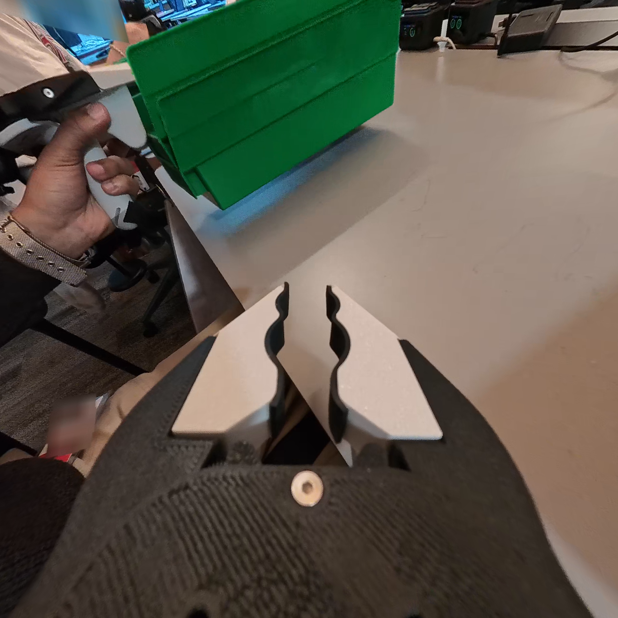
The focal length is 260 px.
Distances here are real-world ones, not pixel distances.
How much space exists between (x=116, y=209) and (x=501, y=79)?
53.7cm

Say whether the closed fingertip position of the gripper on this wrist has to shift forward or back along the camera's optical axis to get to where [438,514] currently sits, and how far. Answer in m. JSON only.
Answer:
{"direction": "back", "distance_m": 0.106}

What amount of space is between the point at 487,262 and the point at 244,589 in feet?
0.758

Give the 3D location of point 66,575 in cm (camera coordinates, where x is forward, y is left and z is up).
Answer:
(4.3, 4.0, -4.4)

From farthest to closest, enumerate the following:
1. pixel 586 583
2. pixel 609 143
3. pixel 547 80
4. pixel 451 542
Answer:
pixel 547 80
pixel 609 143
pixel 586 583
pixel 451 542

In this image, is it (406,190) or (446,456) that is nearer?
(446,456)

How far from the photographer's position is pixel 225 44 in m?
0.201

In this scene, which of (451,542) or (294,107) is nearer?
(451,542)

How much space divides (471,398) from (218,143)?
0.286 meters

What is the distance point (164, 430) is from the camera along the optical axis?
6.4cm

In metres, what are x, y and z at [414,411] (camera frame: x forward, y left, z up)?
(0.068, -0.028, -0.027)

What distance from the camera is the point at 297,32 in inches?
8.71

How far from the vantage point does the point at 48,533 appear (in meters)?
0.172

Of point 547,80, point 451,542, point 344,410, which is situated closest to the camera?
point 451,542

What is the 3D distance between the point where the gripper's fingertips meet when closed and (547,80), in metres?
0.455

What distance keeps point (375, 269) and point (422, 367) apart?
5.89 inches

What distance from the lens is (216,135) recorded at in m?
0.235

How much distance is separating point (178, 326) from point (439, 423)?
136.1cm

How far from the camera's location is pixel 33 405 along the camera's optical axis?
1.177m

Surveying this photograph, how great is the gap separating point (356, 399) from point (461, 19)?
28.31 inches

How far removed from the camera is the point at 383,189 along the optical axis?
284mm

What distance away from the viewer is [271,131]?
0.261 meters

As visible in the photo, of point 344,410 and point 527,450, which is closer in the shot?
point 344,410

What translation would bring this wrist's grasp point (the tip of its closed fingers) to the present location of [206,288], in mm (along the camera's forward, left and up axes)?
(117, 106, 7)

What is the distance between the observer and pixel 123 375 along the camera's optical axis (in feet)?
3.812

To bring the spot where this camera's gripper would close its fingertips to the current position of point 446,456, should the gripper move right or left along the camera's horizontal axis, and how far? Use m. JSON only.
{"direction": "right", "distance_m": 0.031}

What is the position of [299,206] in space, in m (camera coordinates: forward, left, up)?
(0.303, 0.011, 0.120)
